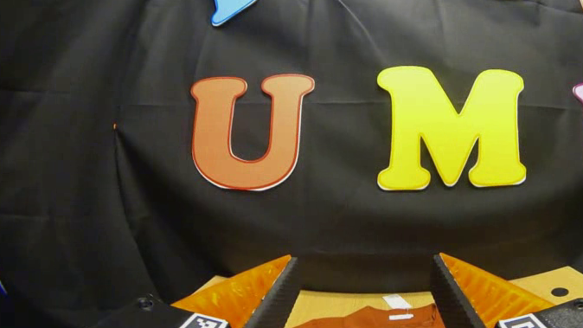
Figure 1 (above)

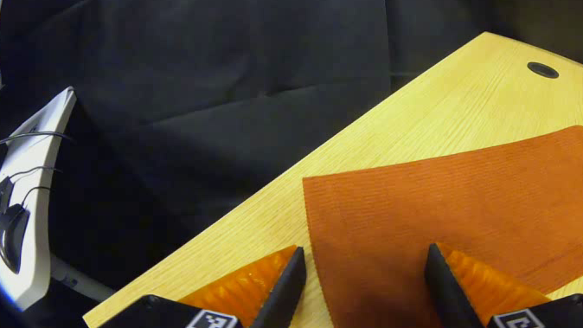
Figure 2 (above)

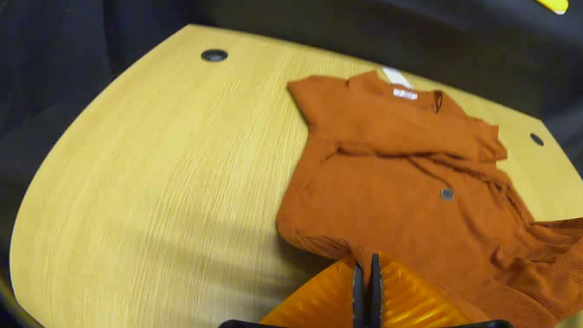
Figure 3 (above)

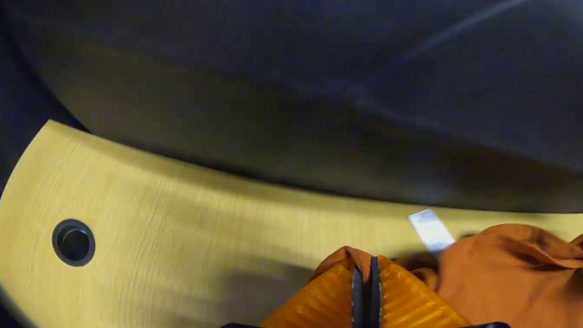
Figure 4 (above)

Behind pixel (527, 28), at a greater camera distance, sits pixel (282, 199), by 180 millimetres.
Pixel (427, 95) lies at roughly 175 millimetres from the camera.
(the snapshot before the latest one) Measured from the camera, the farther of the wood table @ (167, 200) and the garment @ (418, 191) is the garment.
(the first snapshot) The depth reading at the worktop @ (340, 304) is 609 millimetres.
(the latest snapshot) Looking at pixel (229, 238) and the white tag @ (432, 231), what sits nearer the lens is pixel (229, 238).
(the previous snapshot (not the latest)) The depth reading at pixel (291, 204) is 317 millimetres.
